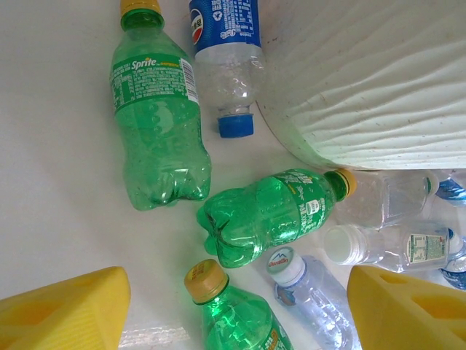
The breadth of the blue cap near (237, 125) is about 1.9 cm.
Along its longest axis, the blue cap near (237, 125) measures 2.9 cm.
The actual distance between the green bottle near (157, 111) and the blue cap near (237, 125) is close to 7.8 cm.
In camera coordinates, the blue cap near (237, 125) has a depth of 24.2 cm.
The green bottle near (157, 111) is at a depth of 18.4 cm.
